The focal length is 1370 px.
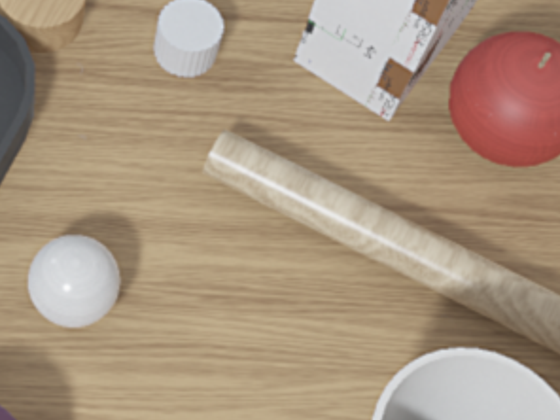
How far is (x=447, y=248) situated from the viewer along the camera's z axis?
67.4 centimetres

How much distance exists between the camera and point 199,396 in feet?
2.115

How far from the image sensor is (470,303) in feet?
2.217

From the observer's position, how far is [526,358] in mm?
684

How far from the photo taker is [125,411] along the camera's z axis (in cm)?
63.5
